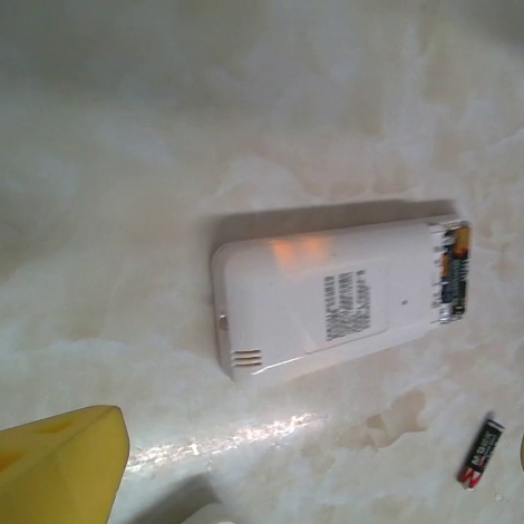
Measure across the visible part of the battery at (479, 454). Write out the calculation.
Actual size: about 4.3 cm
Opposite edges: (464, 488), (495, 421)
Size in pixels = sqrt((495 - 464)^2 + (488 - 421)^2) = 74 px
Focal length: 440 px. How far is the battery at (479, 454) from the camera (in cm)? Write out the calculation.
Distance from the camera = focal length * actual size / size in pixels = 440 * 4.3 / 74 = 25.6 cm
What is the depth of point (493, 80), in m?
0.220
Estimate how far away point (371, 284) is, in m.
0.175
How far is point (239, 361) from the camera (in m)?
0.152
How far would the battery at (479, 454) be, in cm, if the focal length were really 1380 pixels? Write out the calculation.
Distance from the camera = focal length * actual size / size in pixels = 1380 * 4.3 / 74 = 80.2 cm
